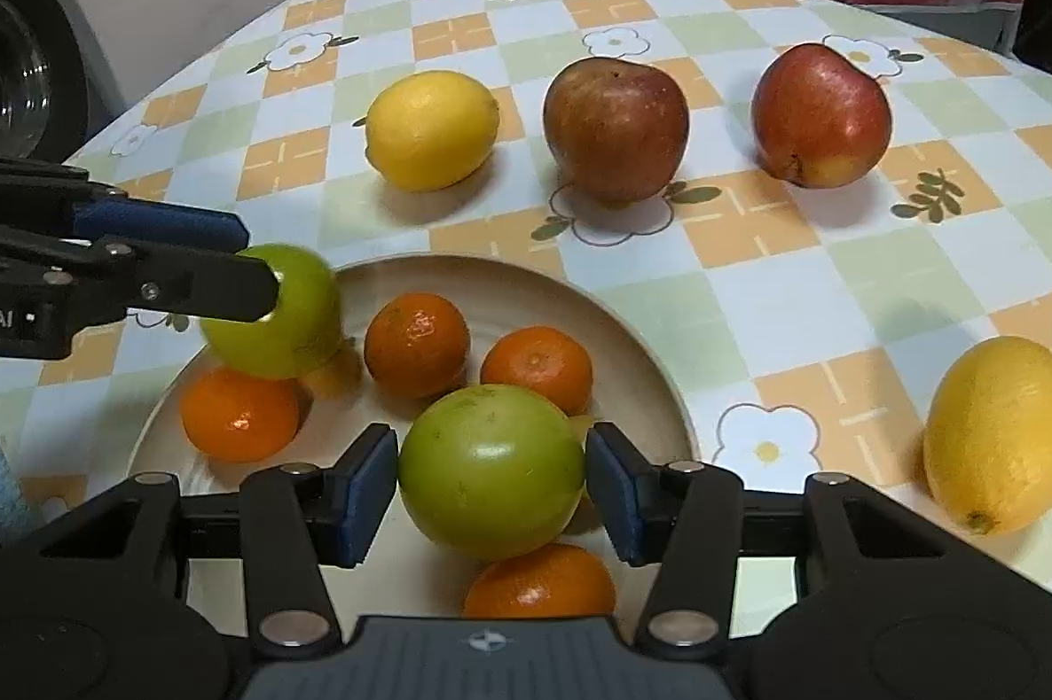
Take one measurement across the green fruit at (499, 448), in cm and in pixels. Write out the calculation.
Physical size: about 3.9 cm
Edge pixels: (461, 551), (522, 388)
Size in the image = sqrt((522 - 461)^2 + (551 - 388)^2) = 174 px
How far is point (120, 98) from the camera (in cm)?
127.1
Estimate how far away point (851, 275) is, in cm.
24.4
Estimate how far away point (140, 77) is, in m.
1.25
